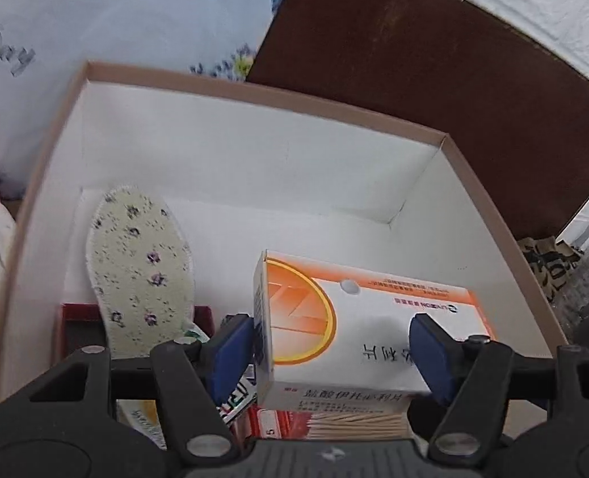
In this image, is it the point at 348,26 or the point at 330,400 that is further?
the point at 348,26

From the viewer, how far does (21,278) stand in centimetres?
14.8

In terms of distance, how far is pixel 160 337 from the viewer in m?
0.25

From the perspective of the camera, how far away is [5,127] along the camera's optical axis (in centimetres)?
25.5

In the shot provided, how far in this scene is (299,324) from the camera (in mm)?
140

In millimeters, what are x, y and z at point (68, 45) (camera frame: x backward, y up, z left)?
(-227, 124, 151)

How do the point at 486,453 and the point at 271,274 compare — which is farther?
the point at 271,274

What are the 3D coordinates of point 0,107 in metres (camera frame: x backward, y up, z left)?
(-0.242, 0.092, 0.218)

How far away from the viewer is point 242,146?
1.036ft

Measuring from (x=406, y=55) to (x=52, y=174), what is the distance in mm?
255

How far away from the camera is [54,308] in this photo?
8.64 inches

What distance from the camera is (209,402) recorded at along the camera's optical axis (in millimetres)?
76

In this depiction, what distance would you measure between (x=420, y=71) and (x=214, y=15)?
0.16m

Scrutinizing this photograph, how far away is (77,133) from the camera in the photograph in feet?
0.82

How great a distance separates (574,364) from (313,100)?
0.26m

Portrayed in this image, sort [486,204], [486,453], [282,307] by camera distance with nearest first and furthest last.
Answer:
[486,453] → [282,307] → [486,204]

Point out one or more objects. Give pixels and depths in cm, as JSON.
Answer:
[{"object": "open brown cardboard box", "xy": [247, 91], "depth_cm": 28.1}, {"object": "flowered insole", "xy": [140, 268], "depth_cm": 26.4}, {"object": "flowered bag", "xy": [55, 7], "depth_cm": 20.5}]

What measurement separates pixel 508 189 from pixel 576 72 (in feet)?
0.51
